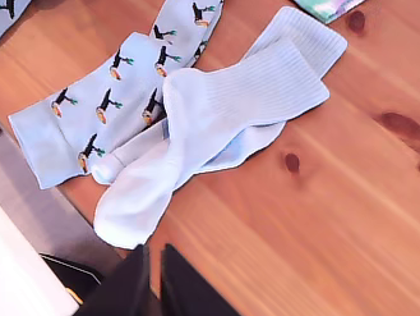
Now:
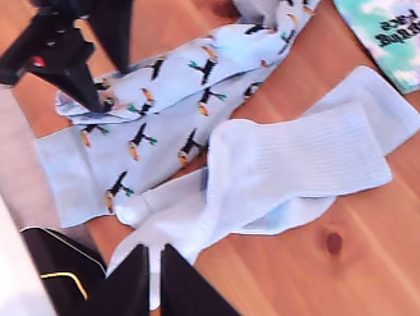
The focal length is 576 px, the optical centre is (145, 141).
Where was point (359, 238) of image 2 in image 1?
[312, 153]
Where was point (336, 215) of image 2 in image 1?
[288, 138]
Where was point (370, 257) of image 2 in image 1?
[326, 166]
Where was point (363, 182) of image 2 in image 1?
[305, 103]
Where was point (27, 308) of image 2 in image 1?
[29, 272]
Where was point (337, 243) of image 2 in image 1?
[295, 162]
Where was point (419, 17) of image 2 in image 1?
out of view
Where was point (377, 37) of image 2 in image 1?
out of view
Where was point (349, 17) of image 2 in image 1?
out of view
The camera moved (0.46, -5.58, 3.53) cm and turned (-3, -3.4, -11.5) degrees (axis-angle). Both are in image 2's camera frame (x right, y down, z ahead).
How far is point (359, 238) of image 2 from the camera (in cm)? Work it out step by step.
Same point in image 1: (312, 153)
Lens distortion: small
Without the rotation = (312, 153) rotated by (3, 3.4, 11.5) degrees = (346, 160)
Parallax in y = 160 - 238 = -78 px
Pixels from centre = 160 - 141 = 19 px
Depth = (focal length * move down - pixels from centre * move ahead) / parallax = (576 * (-5.58) - 19 * 3.53) / (-78) = (-3214.08 - 67.07) / (-78) = -3281.15 / (-78) = 42.1 cm
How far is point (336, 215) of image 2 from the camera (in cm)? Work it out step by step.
Same point in image 1: (288, 138)
Lens distortion: small
Without the rotation = (288, 138) rotated by (3, 3.4, 11.5) degrees = (325, 140)
Parallax in y = 140 - 215 = -75 px
Pixels from centre = 140 - 141 = -1 px
Depth = (focal length * move down - pixels from centre * move ahead) / parallax = (576 * (-5.58) - (-1) * 3.53) / (-75) = (-3214.08 - (-3.53)) / (-75) = -3210.55 / (-75) = 42.8 cm
